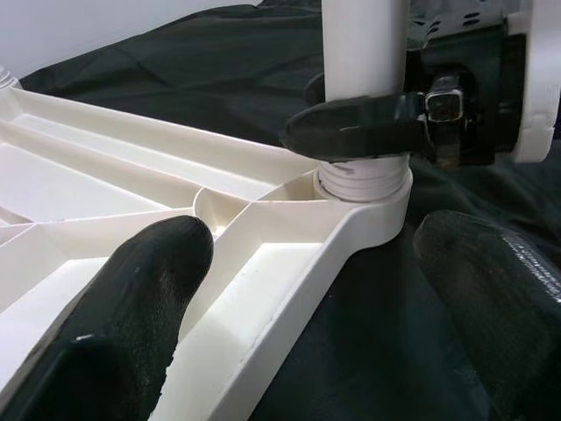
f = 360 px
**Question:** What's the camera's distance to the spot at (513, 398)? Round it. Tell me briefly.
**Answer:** The depth of the spot at (513, 398) is 7 cm.

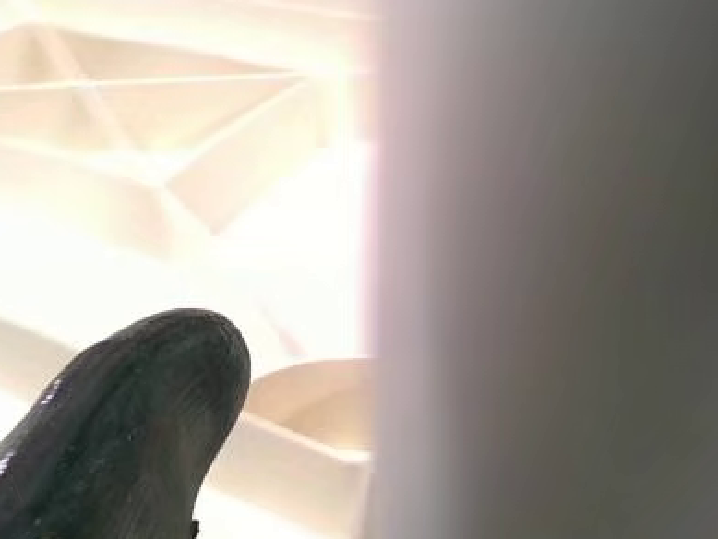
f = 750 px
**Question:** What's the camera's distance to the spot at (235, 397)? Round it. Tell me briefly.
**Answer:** The depth of the spot at (235, 397) is 10 cm.

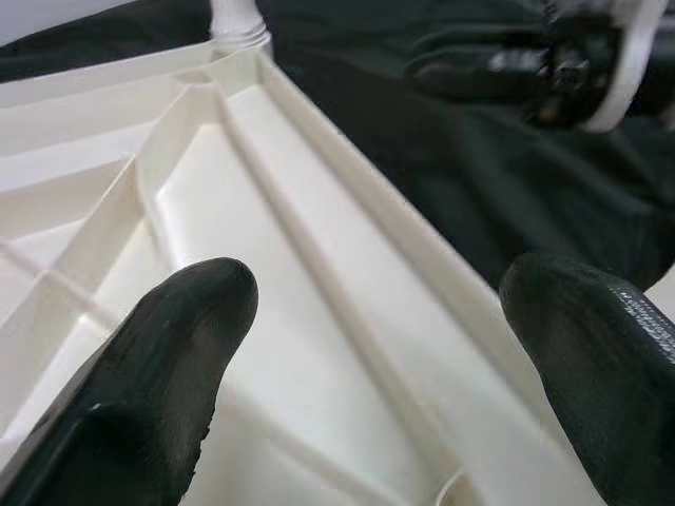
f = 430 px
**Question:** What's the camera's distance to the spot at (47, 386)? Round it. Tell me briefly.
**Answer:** The depth of the spot at (47, 386) is 15 cm.

